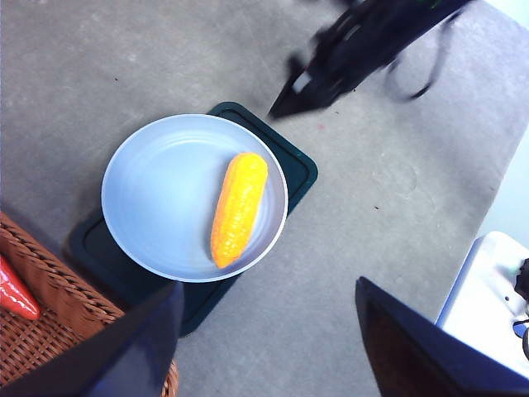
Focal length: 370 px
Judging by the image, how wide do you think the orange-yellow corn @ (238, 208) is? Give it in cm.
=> Around 4.7 cm across.
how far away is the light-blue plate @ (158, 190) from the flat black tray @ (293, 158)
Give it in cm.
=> Roughly 17.7 cm in a straight line.
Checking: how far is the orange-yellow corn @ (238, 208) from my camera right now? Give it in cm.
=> Close to 41.4 cm.
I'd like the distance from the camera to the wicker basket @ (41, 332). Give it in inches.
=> Estimated at 13.9 in.
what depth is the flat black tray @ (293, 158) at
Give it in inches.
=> I'd estimate 19.5 in.
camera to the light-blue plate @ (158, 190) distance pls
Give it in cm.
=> 44.2 cm from the camera.
